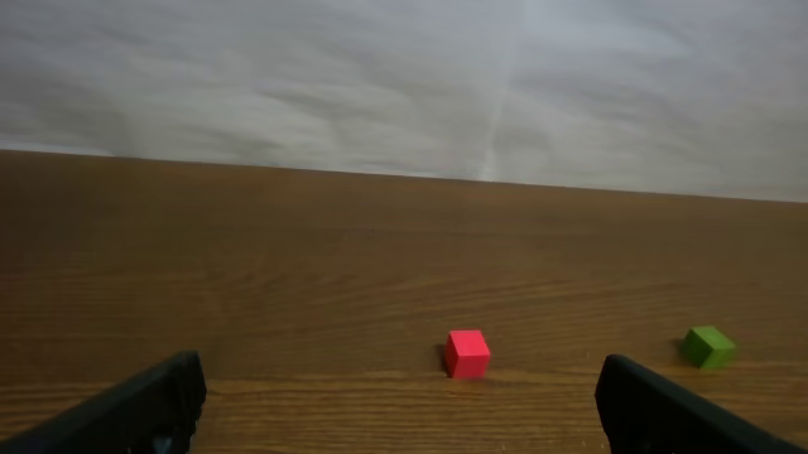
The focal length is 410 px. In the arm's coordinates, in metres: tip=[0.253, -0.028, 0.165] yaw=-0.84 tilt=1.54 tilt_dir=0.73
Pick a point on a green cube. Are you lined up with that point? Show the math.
Green cube: pixel (710, 347)
Going straight down, the gripper lands: below the picture
Error right in the picture ≈ 0.285 m
Error up in the picture ≈ 0.210 m
Picture right, in the arm's axes = (cos(yaw), sin(yaw)) = (cos(-0.84), sin(-0.84)) = (0.667, -0.745)
Picture up, in the arm's axes = (-sin(yaw), cos(yaw)) = (0.745, 0.667)
Move = error right × picture right + error up × picture up = 0.285 × (0.667, -0.745) + 0.210 × (0.745, 0.667) = (0.347, -0.072) m
New position = tip + move = (0.253, -0.028) + (0.347, -0.072) = (0.600, -0.100) m
Length of the move = √(0.347² + (-0.072)²) = 0.354 m
Lined up (within 0.02 m)? 0.354 ≥ 0.02, so no
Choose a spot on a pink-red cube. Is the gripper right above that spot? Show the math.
Pink-red cube: pixel (467, 353)
Going straight down, the gripper lands: below the picture
Error right in the picture ≈ 0.065 m
Error up in the picture ≈ 0.161 m
Picture right, in the arm's axes = (cos(yaw), sin(yaw)) = (cos(-0.84), sin(-0.84)) = (0.667, -0.745)
Picture up, in the arm's axes = (-sin(yaw), cos(yaw)) = (0.745, 0.667)
Move = error right × picture right + error up × picture up = 0.065 × (0.667, -0.745) + 0.161 × (0.745, 0.667) = (0.163, 0.059) m
New position = tip + move = (0.253, -0.028) + (0.163, 0.059) = (0.416, 0.031) m
Length of the move = √(0.163² + 0.059²) = 0.173 m
Lined up (within 0.02 m)? 0.173 ≥ 0.02, so no
